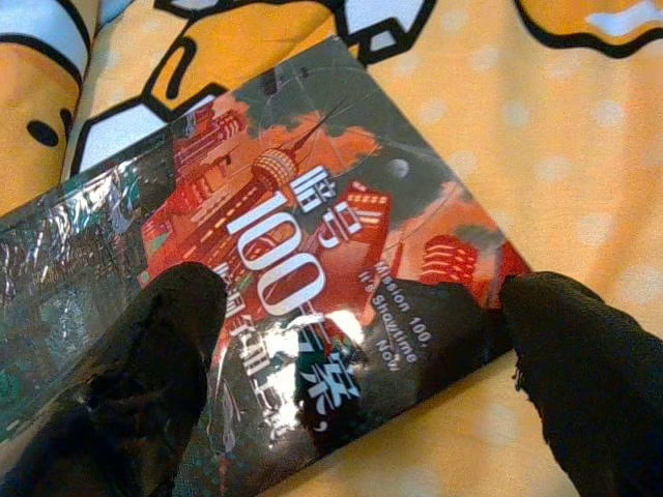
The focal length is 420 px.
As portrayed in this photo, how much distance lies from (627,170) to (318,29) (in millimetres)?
132

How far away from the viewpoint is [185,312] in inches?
3.17

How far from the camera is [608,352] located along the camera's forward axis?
0.066 m

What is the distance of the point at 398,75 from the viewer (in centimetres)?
16.5

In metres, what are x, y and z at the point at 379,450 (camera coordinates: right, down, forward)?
(0.014, 0.060, 0.123)

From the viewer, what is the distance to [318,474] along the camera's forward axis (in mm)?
125

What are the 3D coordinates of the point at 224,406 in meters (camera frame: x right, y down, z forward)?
(-0.033, 0.049, 0.129)

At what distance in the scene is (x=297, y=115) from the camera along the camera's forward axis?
163 mm

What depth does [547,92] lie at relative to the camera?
15.0 centimetres

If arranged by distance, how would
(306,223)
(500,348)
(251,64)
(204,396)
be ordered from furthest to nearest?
(251,64) > (306,223) > (500,348) > (204,396)

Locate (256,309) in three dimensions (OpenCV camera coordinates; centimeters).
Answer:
(-2.5, 2.1, 13.7)

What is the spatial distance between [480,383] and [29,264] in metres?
0.167

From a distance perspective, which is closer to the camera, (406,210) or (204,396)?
(204,396)

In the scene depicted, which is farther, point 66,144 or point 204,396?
point 66,144

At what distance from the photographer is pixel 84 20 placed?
20.2 cm

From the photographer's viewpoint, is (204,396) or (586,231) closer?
(204,396)

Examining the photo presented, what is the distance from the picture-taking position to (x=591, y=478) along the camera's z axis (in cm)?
7.0

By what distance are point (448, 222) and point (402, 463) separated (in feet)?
0.239

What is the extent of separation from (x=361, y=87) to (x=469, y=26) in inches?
2.05

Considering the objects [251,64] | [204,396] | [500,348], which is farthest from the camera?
[251,64]

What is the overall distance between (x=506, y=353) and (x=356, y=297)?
1.82 inches

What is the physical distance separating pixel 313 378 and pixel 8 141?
16.6 centimetres

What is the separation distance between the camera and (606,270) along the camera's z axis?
0.122 metres
